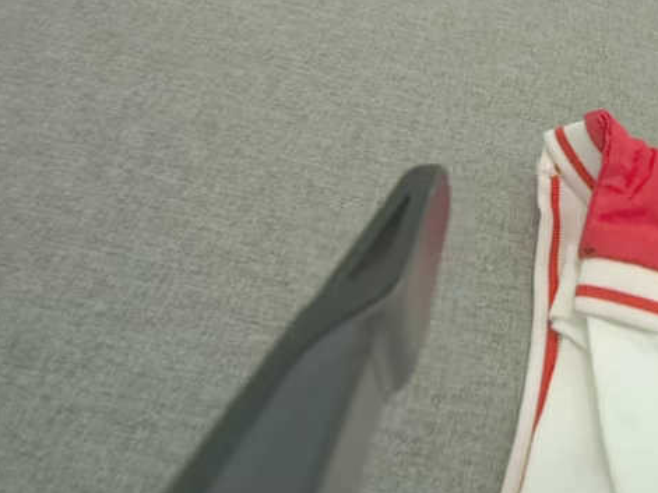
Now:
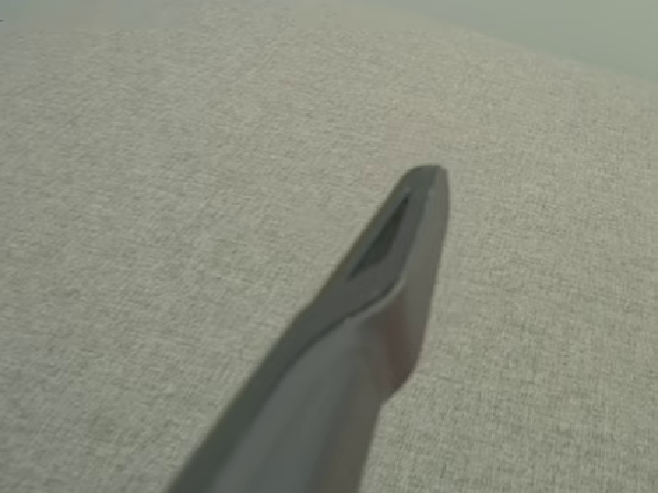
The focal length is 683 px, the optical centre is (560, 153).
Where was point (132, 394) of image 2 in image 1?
[55, 314]
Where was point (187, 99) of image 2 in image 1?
out of view
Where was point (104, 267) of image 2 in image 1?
[14, 168]
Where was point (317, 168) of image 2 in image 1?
[262, 48]
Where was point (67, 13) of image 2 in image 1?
out of view
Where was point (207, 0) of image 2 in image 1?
out of view
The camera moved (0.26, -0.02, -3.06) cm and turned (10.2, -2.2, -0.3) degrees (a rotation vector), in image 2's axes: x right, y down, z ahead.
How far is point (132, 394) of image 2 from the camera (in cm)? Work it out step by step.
Match in image 1: (55, 314)
Lens distortion: too large to triangulate
Estimated depth ≈ 19.5 cm
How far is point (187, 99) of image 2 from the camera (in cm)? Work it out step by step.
Match in image 1: out of view, so can't triangulate
Estimated depth ≈ 31.4 cm
